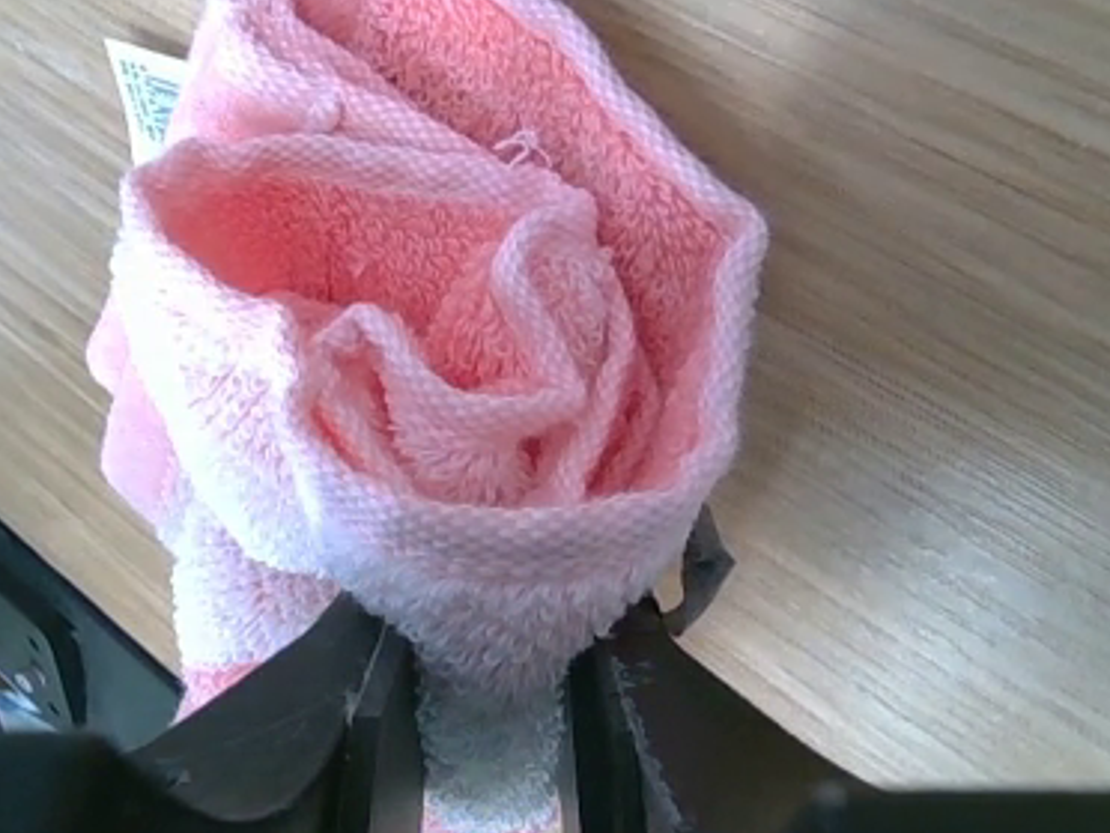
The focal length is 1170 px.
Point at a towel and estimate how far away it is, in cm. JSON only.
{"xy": [425, 335], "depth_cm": 12.9}
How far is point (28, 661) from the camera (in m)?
0.402
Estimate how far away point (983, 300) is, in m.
0.116
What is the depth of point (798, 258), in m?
0.127
